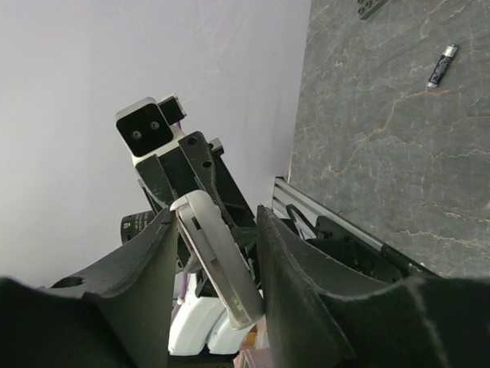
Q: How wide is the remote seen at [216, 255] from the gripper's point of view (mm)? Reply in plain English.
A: From the image, the width of the remote seen at [216, 255] is estimated at 14 millimetres.
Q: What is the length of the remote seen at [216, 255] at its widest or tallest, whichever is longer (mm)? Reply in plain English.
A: The maximum extent of the remote seen at [216, 255] is roughly 52 millimetres.
